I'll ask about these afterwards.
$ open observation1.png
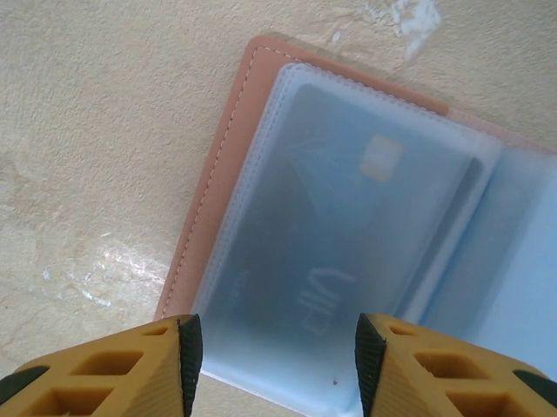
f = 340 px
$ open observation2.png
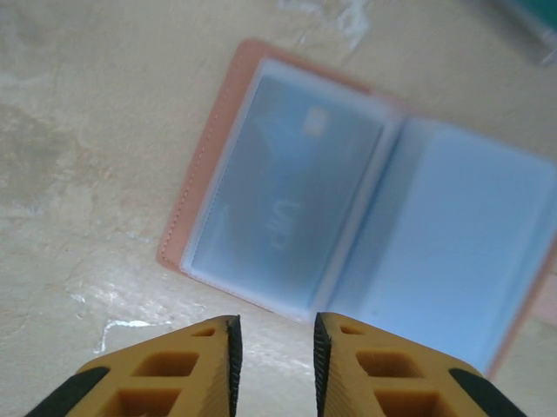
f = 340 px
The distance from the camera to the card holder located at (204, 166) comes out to 15.1 centimeters.
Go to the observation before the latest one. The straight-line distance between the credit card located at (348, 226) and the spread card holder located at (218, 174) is 4.2 centimeters.
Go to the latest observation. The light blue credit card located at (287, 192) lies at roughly 14.5 centimeters from the camera.
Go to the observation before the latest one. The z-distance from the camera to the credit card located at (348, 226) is 9.6 centimeters.
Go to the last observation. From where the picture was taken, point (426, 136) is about 14.1 centimeters away.
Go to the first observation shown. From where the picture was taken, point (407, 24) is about 9.5 centimeters away.
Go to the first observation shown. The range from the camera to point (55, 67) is 10.4 centimeters.
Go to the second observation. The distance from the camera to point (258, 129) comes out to 14.3 centimeters.
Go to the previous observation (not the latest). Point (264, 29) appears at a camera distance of 9.8 centimeters.
